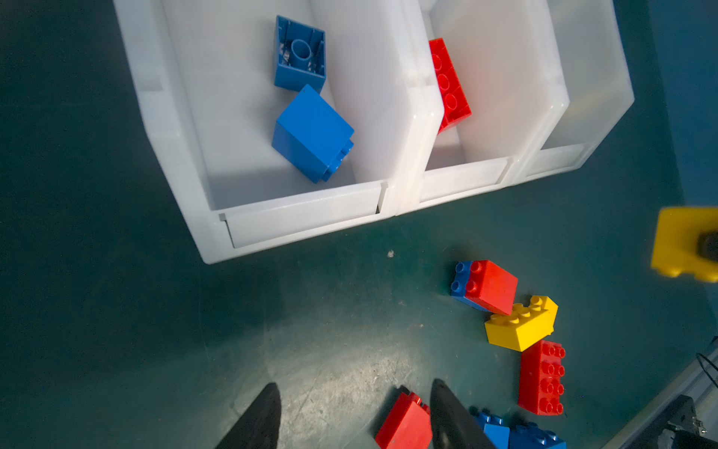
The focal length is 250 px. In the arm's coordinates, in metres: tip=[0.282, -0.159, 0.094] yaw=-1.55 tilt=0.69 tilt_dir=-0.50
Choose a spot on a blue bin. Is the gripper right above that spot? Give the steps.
Blue bin: at (303, 217)
Spot straight below the gripper: (304, 331)
Gap right in the picture ≈ -0.011 m
Gap up in the picture ≈ 0.066 m
Picture right, in the arm's axes = (cos(yaw), sin(yaw)) = (cos(-1.55), sin(-1.55)) = (0.021, -1.000)
Picture up, in the arm's axes = (-sin(yaw), cos(yaw)) = (1.000, 0.021)
Move = gap right × picture right + gap up × picture up = -0.011 × (0.021, -1.000) + 0.066 × (1.000, 0.021) = (0.066, 0.012) m
New position = tip + move = (0.282, -0.159) + (0.066, 0.012) = (0.348, -0.147) m
Distance to move = √(0.066² + 0.012²) = 0.067 m
Lined up (within 0.02 m)? 0.067 ≥ 0.02, so no
